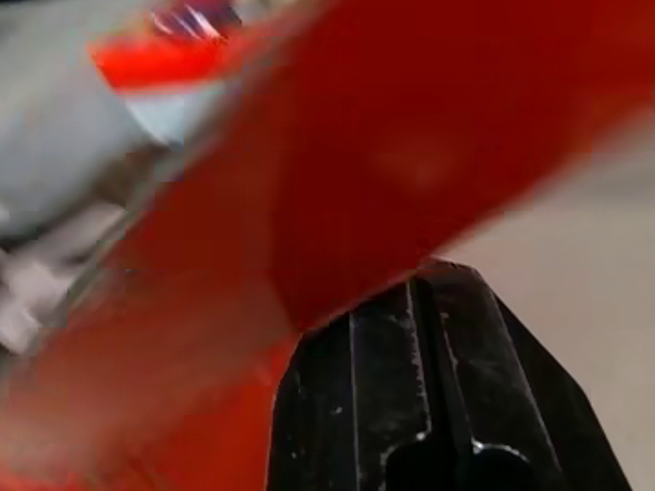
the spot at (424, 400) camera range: 7.1 cm
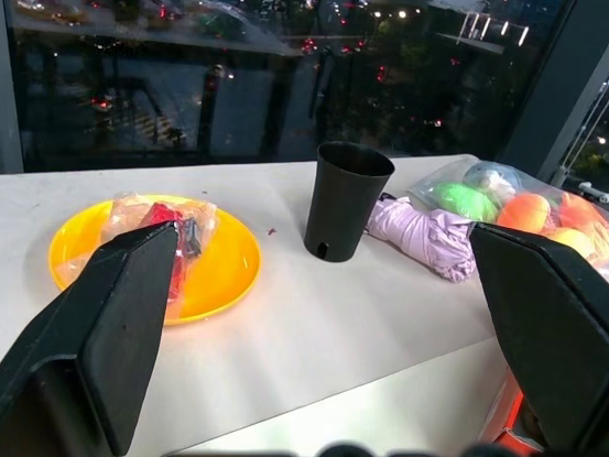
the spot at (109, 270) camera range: 7.2 cm
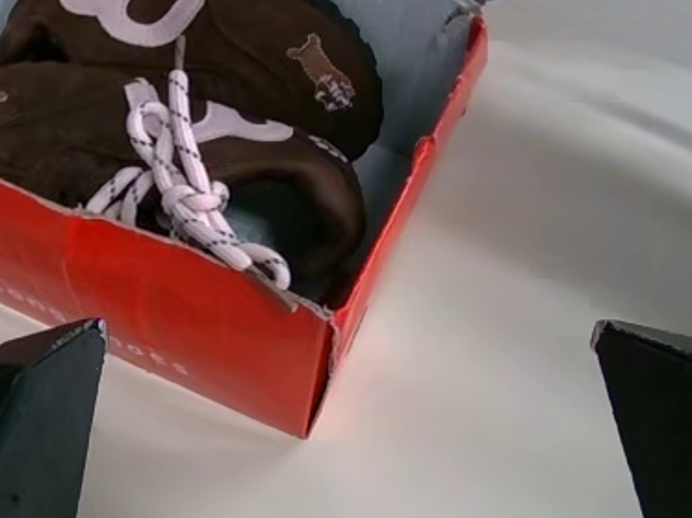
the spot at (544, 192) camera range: 32.1 cm
